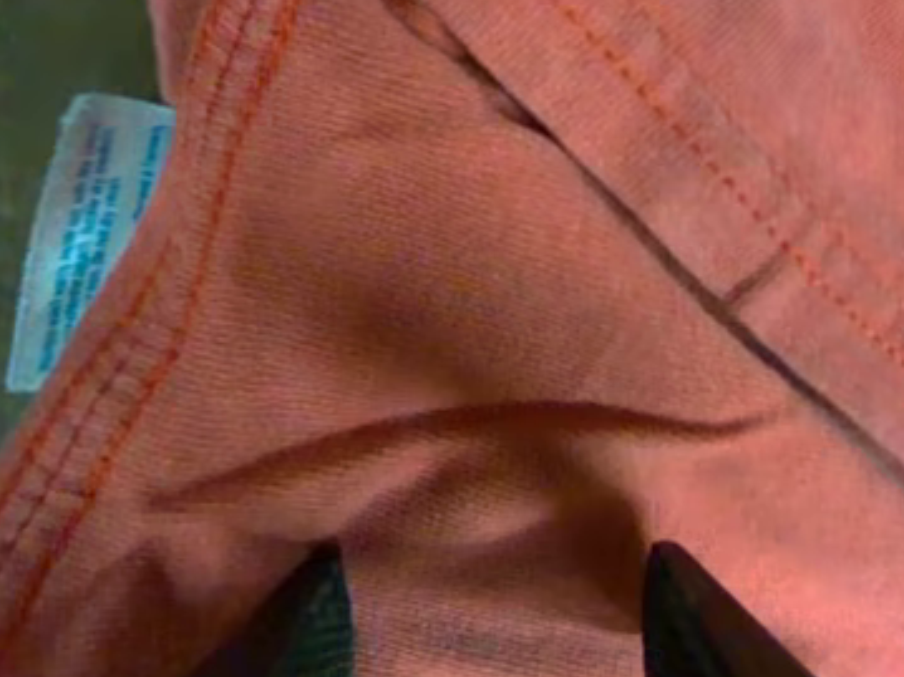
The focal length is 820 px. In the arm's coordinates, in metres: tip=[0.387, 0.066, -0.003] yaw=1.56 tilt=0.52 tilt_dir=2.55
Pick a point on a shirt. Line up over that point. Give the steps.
Shirt: at (703, 144)
Spot straight below the gripper: (491, 584)
Gap right in the image ≈ 0.024 m
Gap up in the image ≈ 0.052 m
Image right, in the arm's axes = (cos(yaw), sin(yaw)) = (cos(1.56), sin(1.56)) = (0.011, 1.000)
Image up, in the arm's axes = (-sin(yaw), cos(yaw)) = (-1.000, 0.011)
Move = gap right × image right + gap up × image up = 0.024 × (0.011, 1.000) + 0.052 × (-1.000, 0.011) = (-0.052, 0.025) m
New position = tip + move = (0.387, 0.066) + (-0.052, 0.025) = (0.335, 0.091) m
Distance to move = √((-0.052)² + 0.025²) = 0.058 m
Lined up already (within 0.02 m)? 0.058 ≥ 0.02, so no
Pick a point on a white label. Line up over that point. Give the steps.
White label: at (84, 235)
Spot straight below the gripper: (491, 584)
Gap right in the image ≈ -0.044 m
Gap up in the image ≈ 0.041 m
Image right, in the arm's axes = (cos(yaw), sin(yaw)) = (cos(1.56), sin(1.56)) = (0.011, 1.000)
Image up, in the arm's axes = (-sin(yaw), cos(yaw)) = (-1.000, 0.011)
Move = gap right × image right + gap up × image up = -0.044 × (0.011, 1.000) + 0.041 × (-1.000, 0.011) = (-0.041, -0.044) m
New position = tip + move = (0.387, 0.066) + (-0.041, -0.044) = (0.346, 0.022) m
Distance to move = √((-0.041)² + (-0.044)²) = 0.060 m
Lined up already (within 0.02 m)? 0.060 ≥ 0.02, so no
